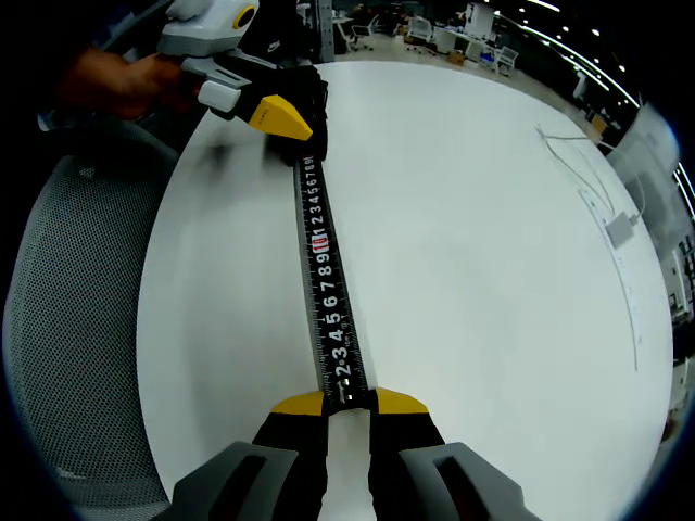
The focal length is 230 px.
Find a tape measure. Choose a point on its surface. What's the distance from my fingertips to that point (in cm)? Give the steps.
Where the fingertips would meet: at (357, 380), depth ≈ 12.5 cm
Tape measure: at (331, 325), depth ≈ 11.8 cm
Ahead = object depth − fingertip depth = 11.8 − 12.5 = -0.7 cm
Right of the fingertips ≈ -1.4 cm
Down from the fingertips ≈ -3.6 cm
Straight-line distance = √(ahead² + right² + down²) = √((-0.7)² + (-1.4)² + (-3.6)²) = 3.9 cm
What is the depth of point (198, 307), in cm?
14.0
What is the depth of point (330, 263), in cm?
13.2
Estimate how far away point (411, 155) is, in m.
0.18
